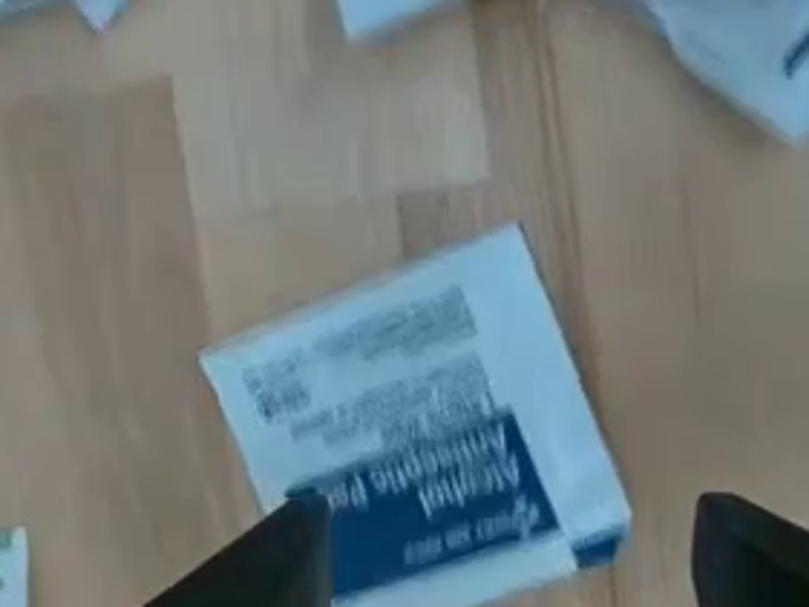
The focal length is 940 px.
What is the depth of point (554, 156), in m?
0.125
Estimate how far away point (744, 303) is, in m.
0.124
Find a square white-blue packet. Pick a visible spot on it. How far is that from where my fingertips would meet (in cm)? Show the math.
Where the fingertips would meet: at (532, 545), depth ≈ 10.9 cm
Square white-blue packet: at (424, 435), depth ≈ 13.4 cm
Ahead = object depth - fingertip depth = 13.4 - 10.9 = 2.5 cm
Right of the fingertips ≈ -1.3 cm
Down from the fingertips ≈ -1.1 cm
Straight-line distance = √(ahead² + right² + down²) = √(2.5² + (-1.3)² + (-1.1)²) = 3.0 cm
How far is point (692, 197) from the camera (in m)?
0.123
